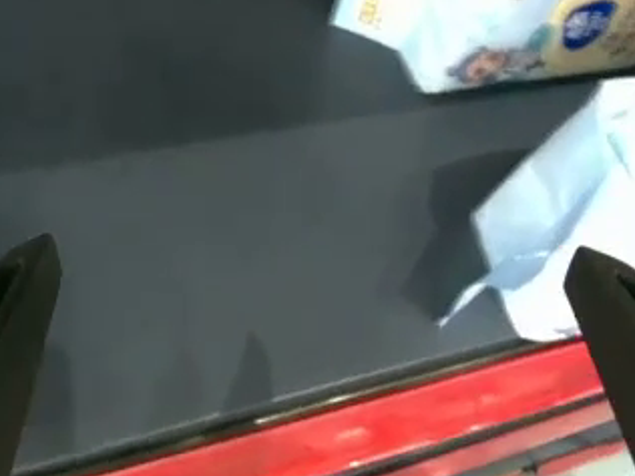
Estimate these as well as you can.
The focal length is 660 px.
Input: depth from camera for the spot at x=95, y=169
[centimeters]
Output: about 31.4 cm
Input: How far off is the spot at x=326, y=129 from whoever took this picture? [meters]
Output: about 0.350 m
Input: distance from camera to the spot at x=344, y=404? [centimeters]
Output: about 28.2 cm
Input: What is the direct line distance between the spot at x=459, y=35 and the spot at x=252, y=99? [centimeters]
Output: about 10.7 cm
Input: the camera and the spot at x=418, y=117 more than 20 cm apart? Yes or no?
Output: yes
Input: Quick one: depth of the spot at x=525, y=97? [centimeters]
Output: about 38.9 cm
